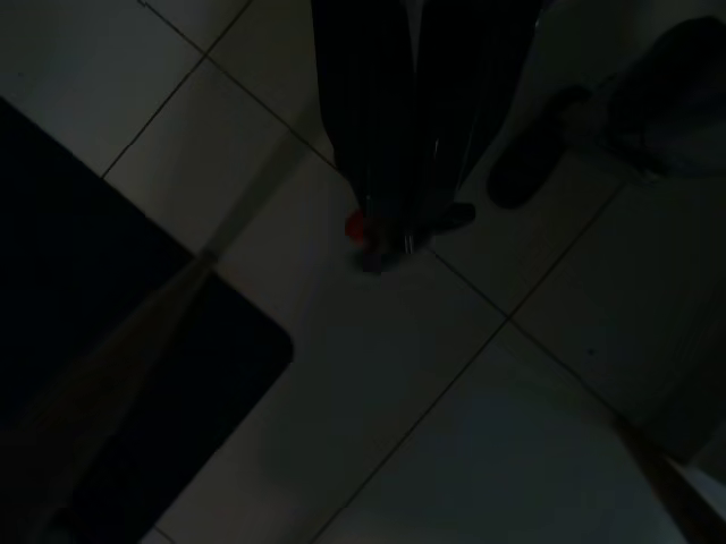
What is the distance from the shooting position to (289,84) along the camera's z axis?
0.625 metres

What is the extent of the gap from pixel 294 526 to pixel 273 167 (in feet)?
1.799

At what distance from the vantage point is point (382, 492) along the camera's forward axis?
0.684 m

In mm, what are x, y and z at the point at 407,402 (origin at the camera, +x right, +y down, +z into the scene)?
(70, 186, 671)

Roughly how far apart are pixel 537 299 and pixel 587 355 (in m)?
0.113

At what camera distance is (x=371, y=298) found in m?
0.660

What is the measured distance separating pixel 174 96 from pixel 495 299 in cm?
54.2

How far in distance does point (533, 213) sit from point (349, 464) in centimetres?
46.3

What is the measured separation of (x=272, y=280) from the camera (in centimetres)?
65.7

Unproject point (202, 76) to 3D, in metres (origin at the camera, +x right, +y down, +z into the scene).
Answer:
(-0.222, -0.283, 0.624)

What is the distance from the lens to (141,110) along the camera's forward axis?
62.9cm

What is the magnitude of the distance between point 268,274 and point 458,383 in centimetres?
32.4

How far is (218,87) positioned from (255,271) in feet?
0.862

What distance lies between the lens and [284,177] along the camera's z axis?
2.091ft

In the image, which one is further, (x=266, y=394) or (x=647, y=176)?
(x=266, y=394)

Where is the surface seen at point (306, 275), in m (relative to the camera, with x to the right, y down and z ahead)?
(-0.079, -0.004, 0.658)

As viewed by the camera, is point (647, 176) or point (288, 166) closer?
point (647, 176)

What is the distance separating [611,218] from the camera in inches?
25.36

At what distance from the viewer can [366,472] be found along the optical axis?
2.241ft

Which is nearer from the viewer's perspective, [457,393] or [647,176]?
[647,176]

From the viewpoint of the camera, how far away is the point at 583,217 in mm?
645
